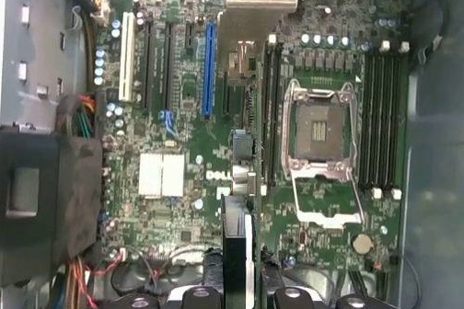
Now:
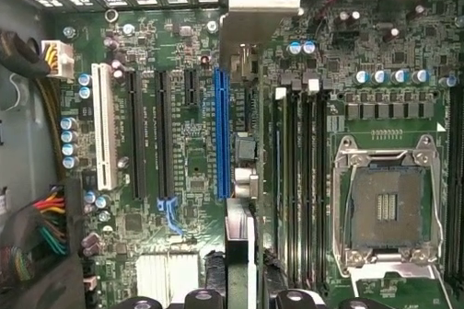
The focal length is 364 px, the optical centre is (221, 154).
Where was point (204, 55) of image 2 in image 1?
[200, 16]
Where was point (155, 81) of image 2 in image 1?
[165, 30]
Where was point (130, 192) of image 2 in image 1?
[139, 107]
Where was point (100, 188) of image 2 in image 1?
[120, 98]
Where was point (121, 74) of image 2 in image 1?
[142, 22]
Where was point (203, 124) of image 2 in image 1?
[196, 63]
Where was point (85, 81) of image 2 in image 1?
[116, 25]
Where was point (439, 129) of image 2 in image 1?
[357, 80]
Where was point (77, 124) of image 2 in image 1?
[107, 56]
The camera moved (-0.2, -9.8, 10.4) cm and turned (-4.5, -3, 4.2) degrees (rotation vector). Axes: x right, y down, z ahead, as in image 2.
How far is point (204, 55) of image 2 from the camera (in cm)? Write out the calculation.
Match in image 1: (200, 16)
Lens distortion: small
With the camera's turn undone = (200, 16) rotated by (4.5, 3, -4.2) degrees = (207, -16)
Parallax in y = -16 - 55 = -71 px
Pixels from centre = -16 - 154 = -170 px
Depth = (focal length × move down - pixels from centre × move ahead) / parallax = (364 × (-9.8) - (-170) × 10.4) / (-71) = (-3567.2 - (-1768)) / (-71) = -1799.2 / (-71) = 25.3 cm
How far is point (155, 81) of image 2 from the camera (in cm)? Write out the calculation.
Match in image 1: (165, 30)
Lens distortion: small
With the camera's turn undone = (165, 30) rotated by (4.5, 3, -4.2) degrees = (173, 2)
Parallax in y = 2 - 81 = -79 px
Pixels from centre = 2 - 154 = -152 px
Depth = (focal length × move down - pixels from centre × move ahead) / parallax = (364 × (-9.8) - (-152) × 10.4) / (-79) = (-3567.2 - (-1580.8)) / (-79) = -1986.4 / (-79) = 25.1 cm
